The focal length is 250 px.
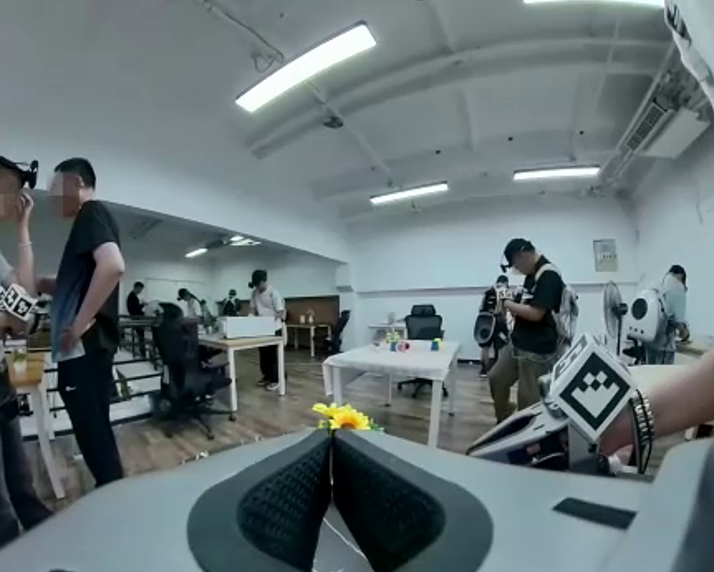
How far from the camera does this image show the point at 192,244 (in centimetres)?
553.5

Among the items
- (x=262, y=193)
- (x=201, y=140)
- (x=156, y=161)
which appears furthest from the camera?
(x=262, y=193)

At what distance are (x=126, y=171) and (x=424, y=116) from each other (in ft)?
11.974

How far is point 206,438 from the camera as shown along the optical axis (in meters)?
1.713

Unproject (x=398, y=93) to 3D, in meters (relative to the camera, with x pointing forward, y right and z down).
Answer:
(2.557, 0.518, -2.226)

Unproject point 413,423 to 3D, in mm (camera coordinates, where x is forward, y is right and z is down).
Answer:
(2339, 606, 1402)

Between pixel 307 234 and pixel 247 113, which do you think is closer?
pixel 247 113

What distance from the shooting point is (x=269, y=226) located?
12.399 feet

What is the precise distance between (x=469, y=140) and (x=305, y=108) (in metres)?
2.462

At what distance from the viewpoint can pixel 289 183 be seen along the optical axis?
4.233 meters

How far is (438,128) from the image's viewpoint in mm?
3312

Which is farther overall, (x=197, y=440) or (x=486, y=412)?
(x=486, y=412)

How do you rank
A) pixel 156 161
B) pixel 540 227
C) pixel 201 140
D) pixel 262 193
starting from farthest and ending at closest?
pixel 540 227 > pixel 262 193 > pixel 201 140 > pixel 156 161

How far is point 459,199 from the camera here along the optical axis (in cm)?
473.6

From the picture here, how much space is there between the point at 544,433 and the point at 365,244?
574.3cm

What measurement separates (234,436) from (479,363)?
466.6 cm

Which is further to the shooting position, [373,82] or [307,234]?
[307,234]

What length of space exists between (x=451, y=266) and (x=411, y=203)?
149.9 cm

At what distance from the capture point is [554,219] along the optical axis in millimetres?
4159

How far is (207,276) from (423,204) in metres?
5.512

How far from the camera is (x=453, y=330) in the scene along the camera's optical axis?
4.953m

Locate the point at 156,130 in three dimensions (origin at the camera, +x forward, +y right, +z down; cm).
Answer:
(211.8, -222.1, -186.5)

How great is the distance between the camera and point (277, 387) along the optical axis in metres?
3.312
